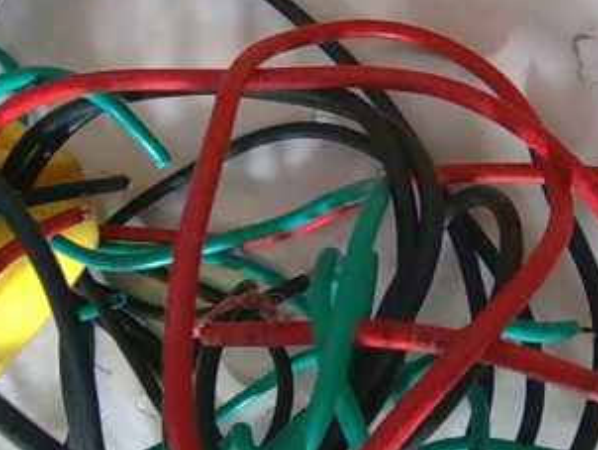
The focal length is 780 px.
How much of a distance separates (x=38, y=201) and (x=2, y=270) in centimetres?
1.5

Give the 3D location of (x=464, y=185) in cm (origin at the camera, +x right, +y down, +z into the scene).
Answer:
(2.8, -0.7, 13.0)

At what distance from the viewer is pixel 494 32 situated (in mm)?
132

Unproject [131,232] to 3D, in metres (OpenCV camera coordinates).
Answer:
(-0.035, 0.002, 0.171)

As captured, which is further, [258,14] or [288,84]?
[258,14]

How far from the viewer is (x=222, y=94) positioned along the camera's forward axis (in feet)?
0.346

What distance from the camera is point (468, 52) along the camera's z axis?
13.0 cm

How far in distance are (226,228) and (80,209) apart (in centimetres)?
3.0

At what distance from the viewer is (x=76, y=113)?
0.467 feet

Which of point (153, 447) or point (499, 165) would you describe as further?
point (153, 447)

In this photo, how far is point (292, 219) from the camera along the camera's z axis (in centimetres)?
15.1

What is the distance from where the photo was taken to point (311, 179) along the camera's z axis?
0.154 m

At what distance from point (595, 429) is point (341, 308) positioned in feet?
0.150

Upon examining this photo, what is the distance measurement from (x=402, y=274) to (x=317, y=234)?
0.053 m

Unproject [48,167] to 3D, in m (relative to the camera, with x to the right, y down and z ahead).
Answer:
(-0.048, -0.011, 0.156)

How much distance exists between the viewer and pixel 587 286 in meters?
0.121

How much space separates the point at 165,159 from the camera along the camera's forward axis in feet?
0.510

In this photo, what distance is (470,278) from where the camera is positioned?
0.431 feet

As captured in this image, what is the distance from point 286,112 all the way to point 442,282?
4.6cm

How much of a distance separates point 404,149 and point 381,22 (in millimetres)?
30
